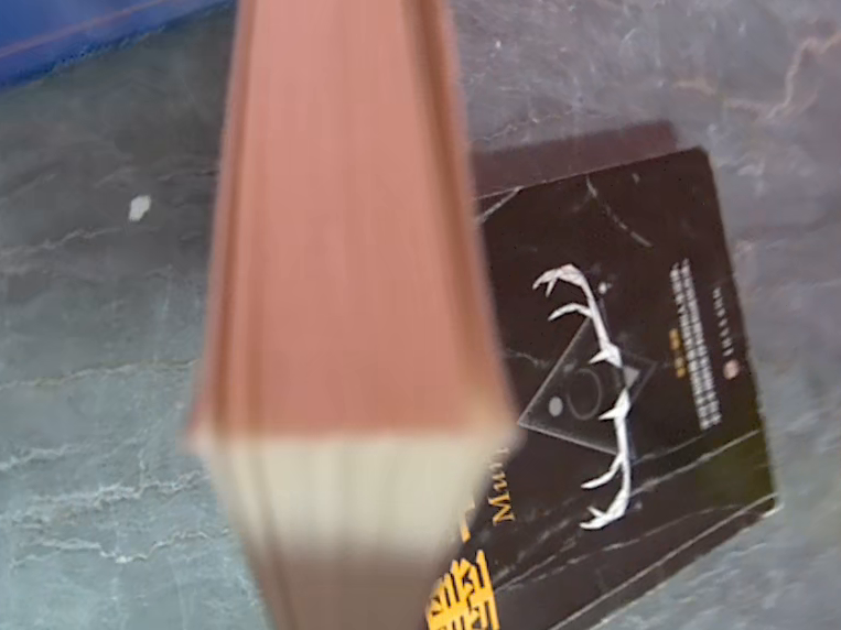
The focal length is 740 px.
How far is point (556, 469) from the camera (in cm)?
26.0
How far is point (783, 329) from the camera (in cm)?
34.7
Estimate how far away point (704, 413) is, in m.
0.296
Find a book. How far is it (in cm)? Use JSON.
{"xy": [633, 475], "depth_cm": 27.6}
